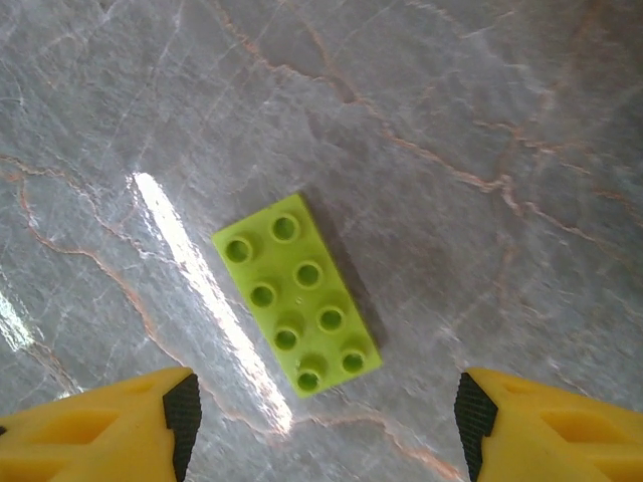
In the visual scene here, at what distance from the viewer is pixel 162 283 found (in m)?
0.14

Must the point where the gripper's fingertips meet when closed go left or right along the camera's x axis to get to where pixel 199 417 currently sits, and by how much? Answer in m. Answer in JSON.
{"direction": "left", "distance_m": 0.031}

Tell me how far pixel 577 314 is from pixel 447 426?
0.199 feet

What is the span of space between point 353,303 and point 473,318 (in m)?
0.04

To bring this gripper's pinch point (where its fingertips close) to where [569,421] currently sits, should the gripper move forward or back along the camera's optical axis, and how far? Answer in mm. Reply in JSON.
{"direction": "back", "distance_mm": 23}

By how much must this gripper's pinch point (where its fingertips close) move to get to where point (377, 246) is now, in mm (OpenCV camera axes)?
(17, -32, 38)

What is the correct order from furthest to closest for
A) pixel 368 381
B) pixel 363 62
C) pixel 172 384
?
pixel 368 381 → pixel 363 62 → pixel 172 384

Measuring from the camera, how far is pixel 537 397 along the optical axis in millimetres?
74

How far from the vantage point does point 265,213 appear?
122 mm

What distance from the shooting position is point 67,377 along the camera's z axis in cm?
14.7

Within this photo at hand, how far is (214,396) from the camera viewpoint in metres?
0.14

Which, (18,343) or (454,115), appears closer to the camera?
(454,115)

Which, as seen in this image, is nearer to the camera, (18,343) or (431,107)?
(431,107)

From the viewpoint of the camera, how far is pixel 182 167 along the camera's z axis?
129 millimetres

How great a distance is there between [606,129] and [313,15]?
97mm

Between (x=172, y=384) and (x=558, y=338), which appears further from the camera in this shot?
(x=558, y=338)

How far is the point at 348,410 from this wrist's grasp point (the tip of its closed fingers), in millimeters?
59

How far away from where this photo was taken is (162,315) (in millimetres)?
140

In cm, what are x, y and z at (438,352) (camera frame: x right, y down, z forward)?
(4.0, 4.1, 13.8)

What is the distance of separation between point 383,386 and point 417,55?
112 millimetres

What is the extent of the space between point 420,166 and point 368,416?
92 mm

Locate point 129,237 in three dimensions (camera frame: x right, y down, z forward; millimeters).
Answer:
(-68, 0, 135)

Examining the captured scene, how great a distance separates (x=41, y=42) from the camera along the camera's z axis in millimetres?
123

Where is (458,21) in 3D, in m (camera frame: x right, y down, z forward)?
(0.040, -0.065, 0.117)

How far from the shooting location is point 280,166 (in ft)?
0.42

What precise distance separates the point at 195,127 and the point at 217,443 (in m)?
0.12

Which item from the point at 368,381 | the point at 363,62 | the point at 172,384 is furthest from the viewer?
the point at 368,381
